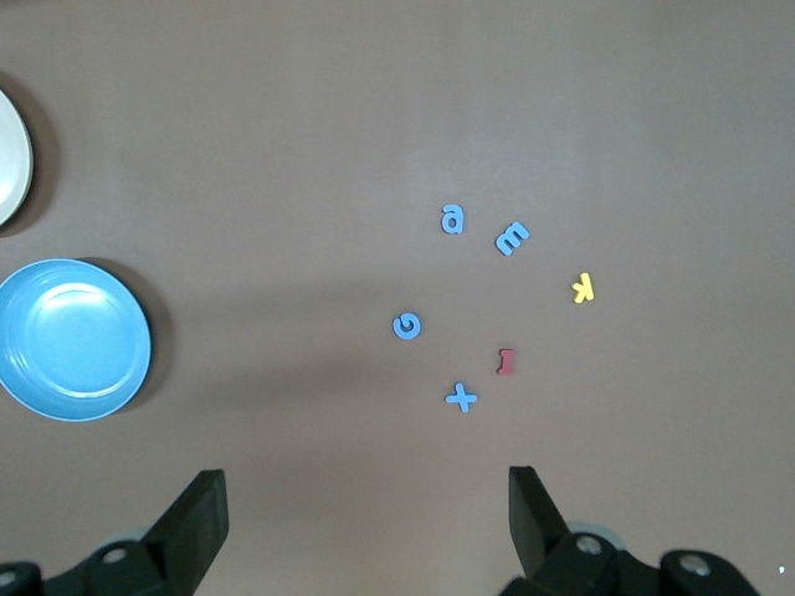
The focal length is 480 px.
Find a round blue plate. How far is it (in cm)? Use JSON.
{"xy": [73, 338], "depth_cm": 58.5}
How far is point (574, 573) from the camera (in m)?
0.095
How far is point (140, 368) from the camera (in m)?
0.573
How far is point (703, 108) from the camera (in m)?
0.544
